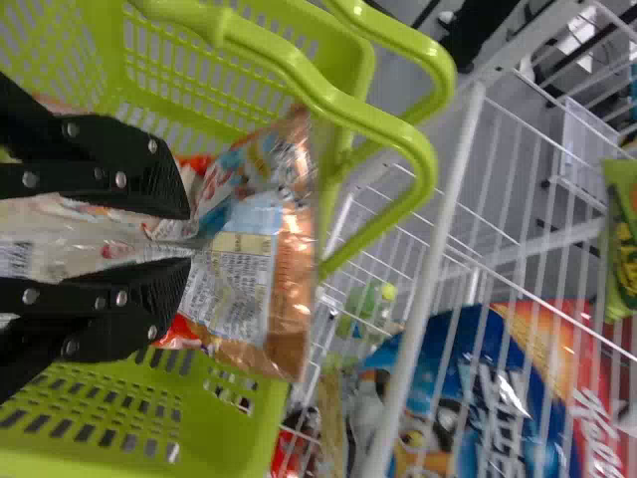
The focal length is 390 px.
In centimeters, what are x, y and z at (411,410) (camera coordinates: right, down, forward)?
(8.3, 16.4, 36.7)

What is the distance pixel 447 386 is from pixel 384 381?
7.9cm

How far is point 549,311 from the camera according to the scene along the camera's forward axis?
331 millimetres

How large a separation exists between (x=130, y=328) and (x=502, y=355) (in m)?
0.294

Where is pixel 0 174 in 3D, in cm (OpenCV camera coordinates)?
(-7.9, -1.5, 9.5)

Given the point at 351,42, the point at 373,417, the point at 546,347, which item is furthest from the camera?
the point at 373,417

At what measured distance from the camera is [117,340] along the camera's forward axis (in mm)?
129

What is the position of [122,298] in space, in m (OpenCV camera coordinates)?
(-0.067, 0.021, 0.130)

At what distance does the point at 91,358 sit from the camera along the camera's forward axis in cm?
11.9

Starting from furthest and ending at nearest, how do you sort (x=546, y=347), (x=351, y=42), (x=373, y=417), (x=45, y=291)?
(x=373, y=417) > (x=546, y=347) > (x=351, y=42) > (x=45, y=291)

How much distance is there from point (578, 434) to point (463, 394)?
8.8cm

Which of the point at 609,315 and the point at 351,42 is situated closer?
the point at 351,42

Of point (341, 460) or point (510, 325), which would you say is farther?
point (341, 460)

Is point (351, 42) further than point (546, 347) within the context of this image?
No

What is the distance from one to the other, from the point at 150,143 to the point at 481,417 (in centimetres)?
33.5

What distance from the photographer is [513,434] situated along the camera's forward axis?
0.317 metres

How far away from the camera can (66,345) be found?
0.359 feet

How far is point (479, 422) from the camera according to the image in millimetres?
334

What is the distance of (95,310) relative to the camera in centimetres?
11.9

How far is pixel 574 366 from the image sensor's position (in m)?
0.319

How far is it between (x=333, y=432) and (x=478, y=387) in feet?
0.637

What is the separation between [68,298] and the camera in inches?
4.40
